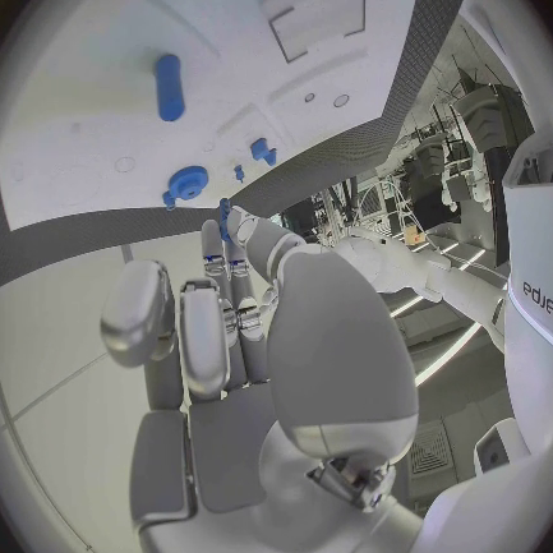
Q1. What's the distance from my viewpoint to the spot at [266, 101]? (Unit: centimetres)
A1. 14.9 cm

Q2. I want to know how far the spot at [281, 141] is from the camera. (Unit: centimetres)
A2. 23.5 cm

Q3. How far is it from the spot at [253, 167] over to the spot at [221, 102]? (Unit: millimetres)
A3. 160 mm

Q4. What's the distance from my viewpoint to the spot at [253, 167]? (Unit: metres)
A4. 0.289 m

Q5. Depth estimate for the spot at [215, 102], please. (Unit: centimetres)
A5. 12.7 cm

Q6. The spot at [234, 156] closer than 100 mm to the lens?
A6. no

